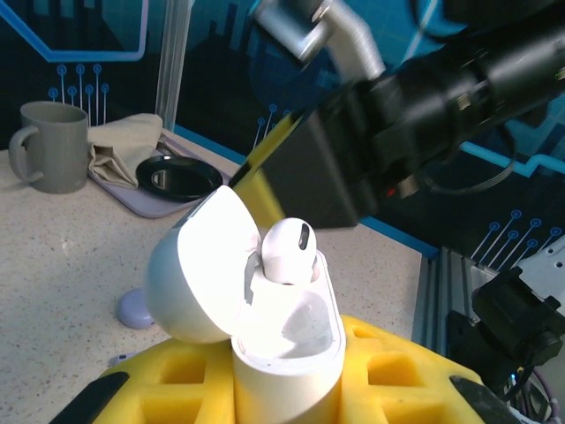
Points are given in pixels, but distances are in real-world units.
point (369, 175) distance from point (154, 409):
14 centimeters
point (400, 229) observed depth:
75 centimeters
point (49, 212) minus point (523, 373) depth:
6 centimeters
farther target (point (369, 175), point (154, 409)):
Point (369, 175)
point (547, 59) observed depth:
18 centimeters
point (267, 164) camera depth:
16 centimeters
spatial distance point (400, 229) to point (547, 59):
60 centimeters
